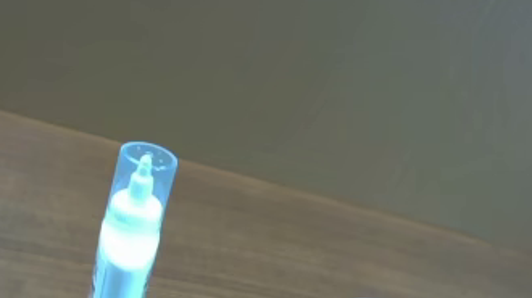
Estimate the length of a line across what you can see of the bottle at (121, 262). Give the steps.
True size ≈ 3.0 cm
Opposite edges: (95, 256), (151, 269)
Size in pixels = sqrt((151 - 95)^2 + (269 - 256)^2) = 57 px
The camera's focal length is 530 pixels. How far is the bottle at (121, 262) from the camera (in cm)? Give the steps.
Depth = focal length * true size / size in pixels = 530 * 3.0 / 57 = 27.9 cm
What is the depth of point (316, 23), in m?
0.54
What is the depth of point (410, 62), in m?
0.57
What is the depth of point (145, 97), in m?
0.58
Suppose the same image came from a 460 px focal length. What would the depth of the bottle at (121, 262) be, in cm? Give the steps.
Depth = focal length * true size / size in pixels = 460 * 3.0 / 57 = 24.2 cm
